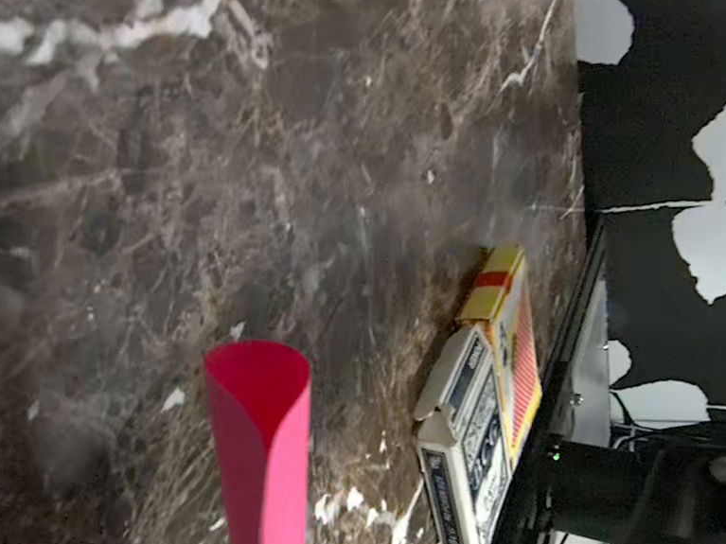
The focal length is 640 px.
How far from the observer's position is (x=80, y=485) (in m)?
0.130

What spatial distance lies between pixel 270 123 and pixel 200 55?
3.2cm

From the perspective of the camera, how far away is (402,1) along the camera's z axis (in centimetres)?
26.7

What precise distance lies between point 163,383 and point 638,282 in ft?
2.242

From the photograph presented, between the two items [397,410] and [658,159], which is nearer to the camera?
[397,410]

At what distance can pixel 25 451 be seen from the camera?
11.8cm

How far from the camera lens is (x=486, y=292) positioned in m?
0.346

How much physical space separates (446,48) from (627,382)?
61.7 cm

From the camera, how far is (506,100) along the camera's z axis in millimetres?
401

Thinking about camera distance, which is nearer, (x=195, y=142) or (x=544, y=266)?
(x=195, y=142)

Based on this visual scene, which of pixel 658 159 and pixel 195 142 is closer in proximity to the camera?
pixel 195 142

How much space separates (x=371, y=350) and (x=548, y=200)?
0.951 feet

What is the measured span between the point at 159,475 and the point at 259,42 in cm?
11.6

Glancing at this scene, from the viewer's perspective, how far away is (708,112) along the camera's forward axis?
63.0 cm

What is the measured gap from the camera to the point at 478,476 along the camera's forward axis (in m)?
0.314

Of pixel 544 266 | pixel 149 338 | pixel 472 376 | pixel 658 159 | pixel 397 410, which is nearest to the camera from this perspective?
pixel 149 338

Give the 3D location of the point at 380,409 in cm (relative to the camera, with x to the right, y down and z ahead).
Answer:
(0.5, 5.3, 26.2)

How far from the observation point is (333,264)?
22.5cm

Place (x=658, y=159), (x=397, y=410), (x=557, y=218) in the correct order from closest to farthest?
(x=397, y=410), (x=557, y=218), (x=658, y=159)

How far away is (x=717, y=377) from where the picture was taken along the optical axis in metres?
0.763

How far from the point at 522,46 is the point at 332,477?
30.1cm

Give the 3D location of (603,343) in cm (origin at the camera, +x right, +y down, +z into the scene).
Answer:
(26.3, 7.9, 75.4)

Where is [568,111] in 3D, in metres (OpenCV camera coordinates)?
(0.161, -0.119, 0.552)
